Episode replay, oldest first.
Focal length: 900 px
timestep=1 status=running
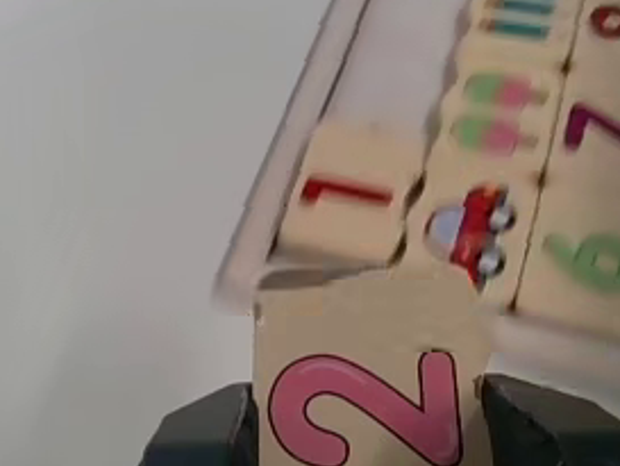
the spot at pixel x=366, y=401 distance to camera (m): 0.10
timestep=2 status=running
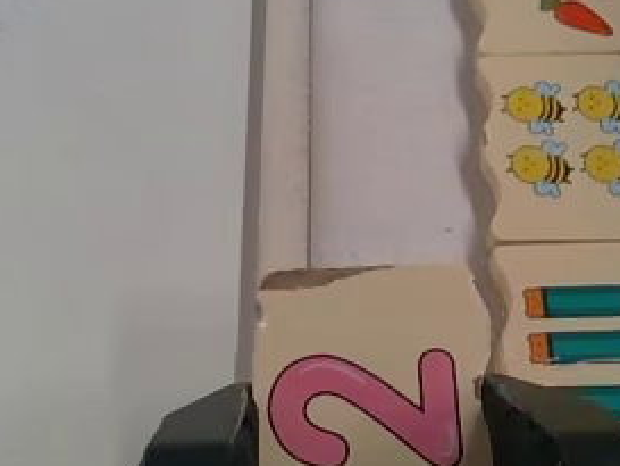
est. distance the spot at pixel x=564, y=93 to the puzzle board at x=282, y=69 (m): 0.05
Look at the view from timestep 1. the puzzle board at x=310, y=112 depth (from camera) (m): 0.23
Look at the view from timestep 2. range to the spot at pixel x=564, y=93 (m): 0.15
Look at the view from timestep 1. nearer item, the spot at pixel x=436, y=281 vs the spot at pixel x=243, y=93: spot at pixel x=436, y=281
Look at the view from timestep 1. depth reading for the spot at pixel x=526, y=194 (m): 0.21
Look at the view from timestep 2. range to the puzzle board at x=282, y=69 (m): 0.16
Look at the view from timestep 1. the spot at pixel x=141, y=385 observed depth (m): 0.19
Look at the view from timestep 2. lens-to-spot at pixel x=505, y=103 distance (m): 0.15
